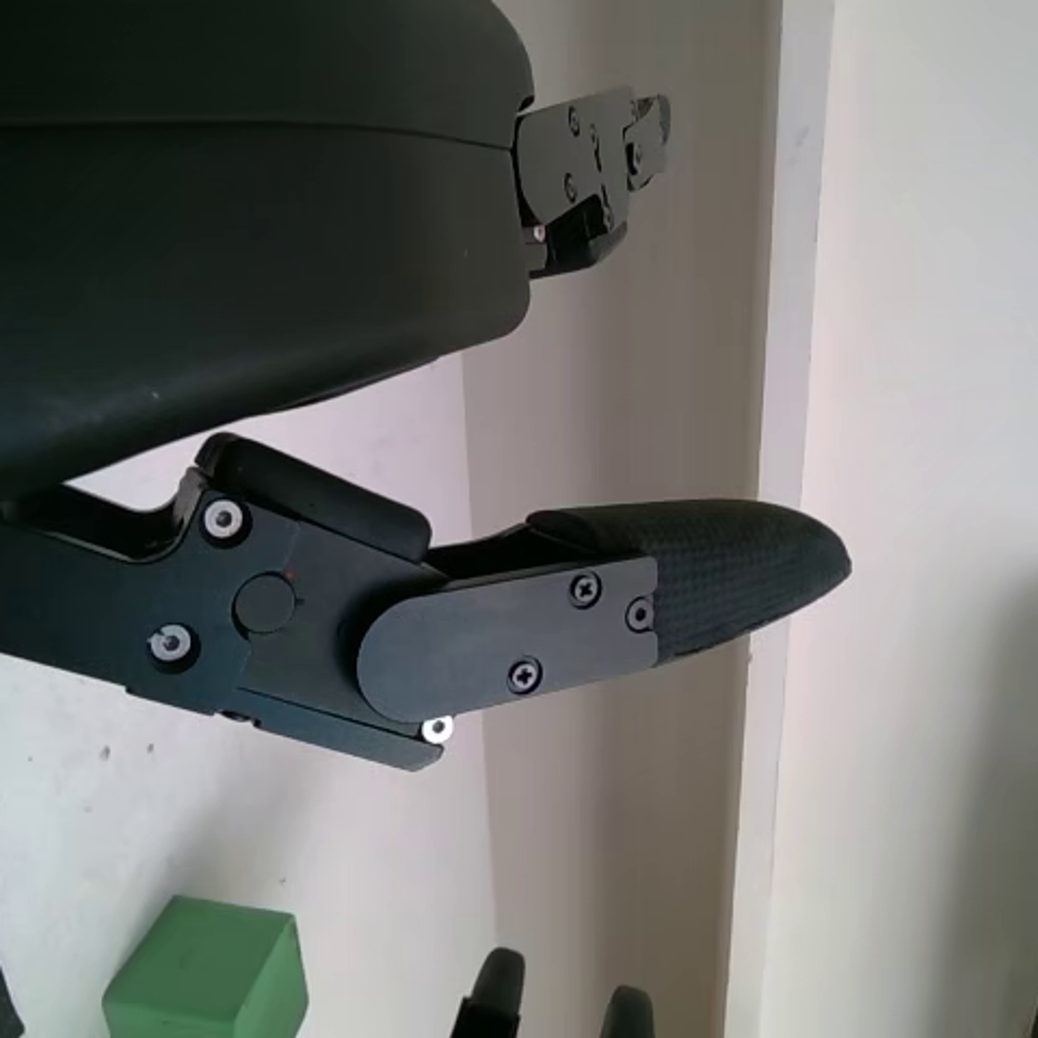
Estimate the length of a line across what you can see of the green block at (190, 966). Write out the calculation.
Physical size ≈ 5.4 cm
Opposite edges: (124, 966), (301, 966)
Apparent size = 301 − 124 = 177 px
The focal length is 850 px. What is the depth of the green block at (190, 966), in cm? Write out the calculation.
Depth = focal length × physical size / apparent size = 850 × 5.4 / 177 = 25.9 cm
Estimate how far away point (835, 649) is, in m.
0.53
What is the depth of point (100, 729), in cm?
23.9
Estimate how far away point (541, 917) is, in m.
0.70
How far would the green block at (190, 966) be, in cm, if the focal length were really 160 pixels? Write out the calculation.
Depth = focal length × physical size / apparent size = 160 × 5.4 / 177 = 4.9 cm
